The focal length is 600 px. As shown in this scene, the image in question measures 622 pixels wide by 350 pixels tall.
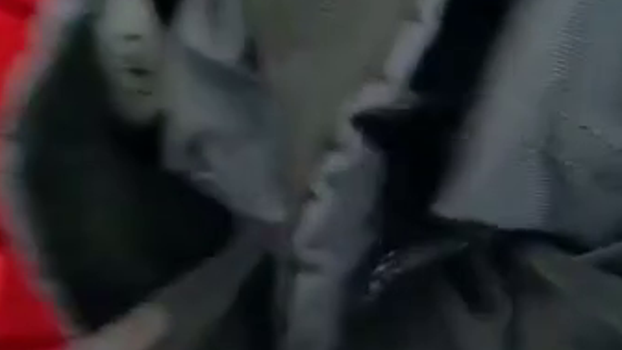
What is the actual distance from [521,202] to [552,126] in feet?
0.04

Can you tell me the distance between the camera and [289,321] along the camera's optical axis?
0.09 m

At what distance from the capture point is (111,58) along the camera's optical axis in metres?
0.11

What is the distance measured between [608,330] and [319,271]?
0.04 meters

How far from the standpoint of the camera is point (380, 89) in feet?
0.28

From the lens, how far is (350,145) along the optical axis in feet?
0.28

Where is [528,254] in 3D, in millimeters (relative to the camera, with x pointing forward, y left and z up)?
(90, -33, -12)

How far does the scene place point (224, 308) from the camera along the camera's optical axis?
7.4 centimetres

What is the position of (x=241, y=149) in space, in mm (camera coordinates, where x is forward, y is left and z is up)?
(103, 12, 5)

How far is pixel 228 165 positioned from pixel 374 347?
0.135 feet

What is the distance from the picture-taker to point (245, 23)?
0.338ft

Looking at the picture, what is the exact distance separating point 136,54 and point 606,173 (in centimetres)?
8.1

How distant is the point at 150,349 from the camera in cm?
6.4

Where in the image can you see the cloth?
[358, 204]

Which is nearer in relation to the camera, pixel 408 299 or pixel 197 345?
pixel 197 345

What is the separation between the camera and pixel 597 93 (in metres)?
0.09

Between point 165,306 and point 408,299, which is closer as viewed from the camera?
point 165,306
